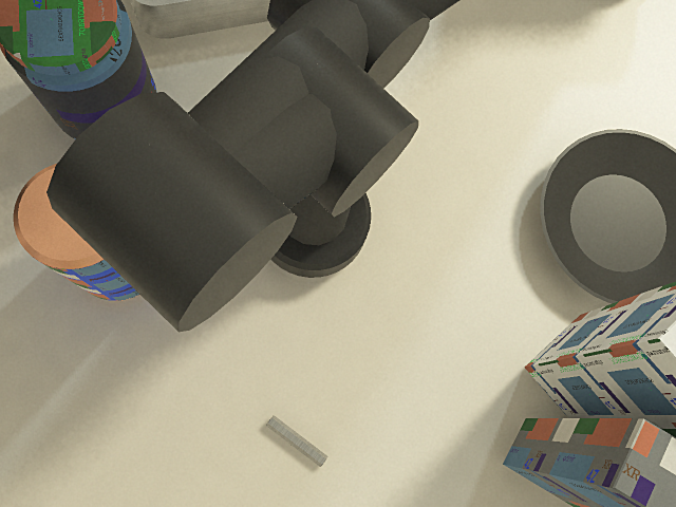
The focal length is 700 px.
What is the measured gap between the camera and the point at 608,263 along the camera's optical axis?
0.56m

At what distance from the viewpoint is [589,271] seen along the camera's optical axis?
547mm

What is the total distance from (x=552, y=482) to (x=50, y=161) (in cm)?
43.1

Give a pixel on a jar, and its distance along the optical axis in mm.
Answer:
(73, 56), 433 mm

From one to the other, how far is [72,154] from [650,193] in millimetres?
475

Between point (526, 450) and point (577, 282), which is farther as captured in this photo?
point (577, 282)

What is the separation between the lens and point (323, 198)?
0.34 meters

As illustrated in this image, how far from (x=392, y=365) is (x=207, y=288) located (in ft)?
0.97

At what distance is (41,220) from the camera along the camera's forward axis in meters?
0.41

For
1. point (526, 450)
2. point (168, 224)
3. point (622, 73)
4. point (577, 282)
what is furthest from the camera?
point (622, 73)

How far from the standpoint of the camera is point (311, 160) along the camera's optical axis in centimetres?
31.4

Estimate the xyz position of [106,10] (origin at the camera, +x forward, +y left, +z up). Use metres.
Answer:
(0.441, 0.142, 0.150)

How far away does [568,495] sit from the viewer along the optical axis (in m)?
0.47

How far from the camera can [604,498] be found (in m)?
0.39

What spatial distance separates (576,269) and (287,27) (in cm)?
30.7

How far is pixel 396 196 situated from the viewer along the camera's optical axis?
22.10 inches

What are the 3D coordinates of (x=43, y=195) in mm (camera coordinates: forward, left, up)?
(417, 170, 33)

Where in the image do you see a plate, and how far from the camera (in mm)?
[626,214], 568 mm
